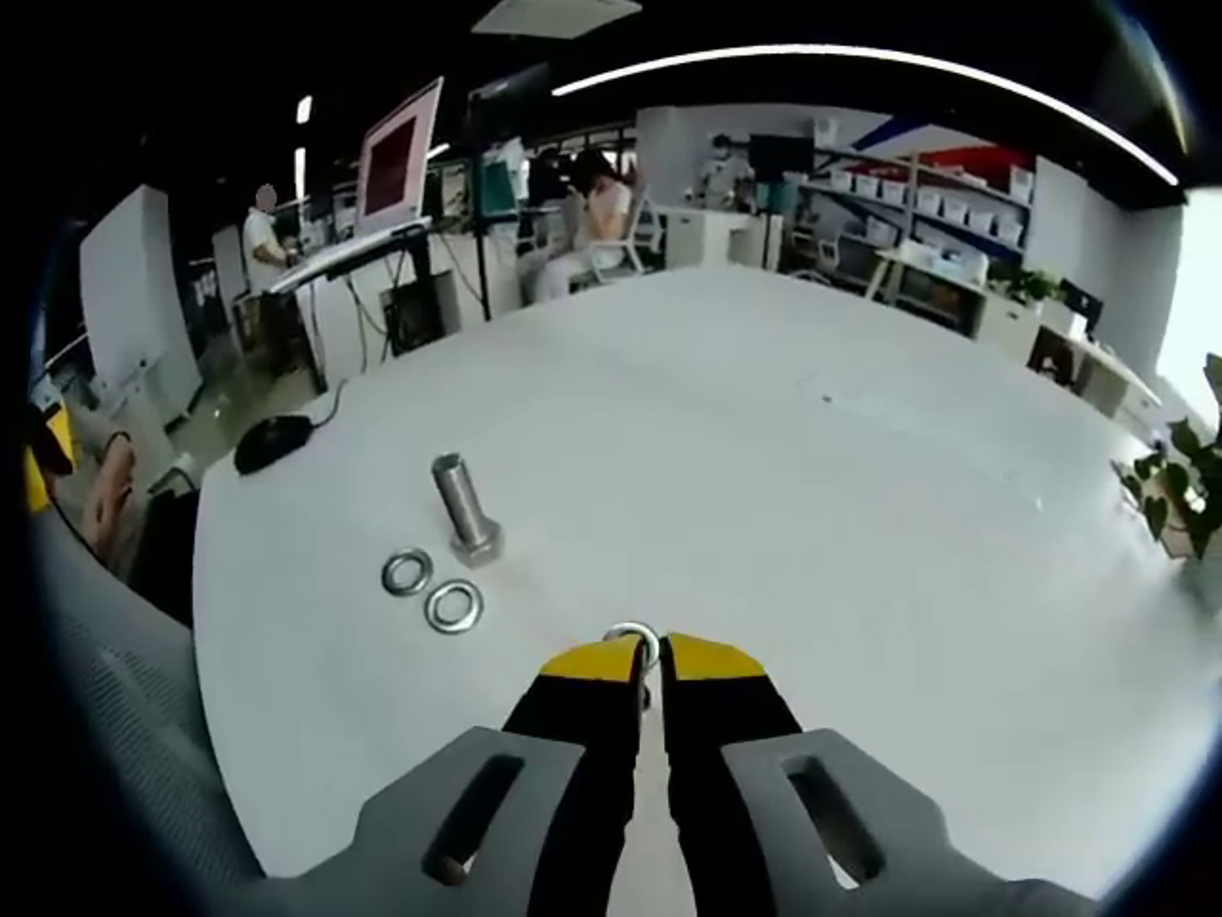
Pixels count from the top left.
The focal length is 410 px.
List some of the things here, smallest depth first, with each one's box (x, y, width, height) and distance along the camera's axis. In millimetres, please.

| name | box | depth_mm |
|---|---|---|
| silver metal bolt | [432, 453, 72, 116] | 219 |
| computer monitor | [357, 78, 86, 157] | 449 |
| white office chair | [588, 185, 69, 100] | 2112 |
| white plastic bin | [916, 187, 27, 29] | 3134 |
| white plastic bin | [880, 180, 25, 26] | 3413 |

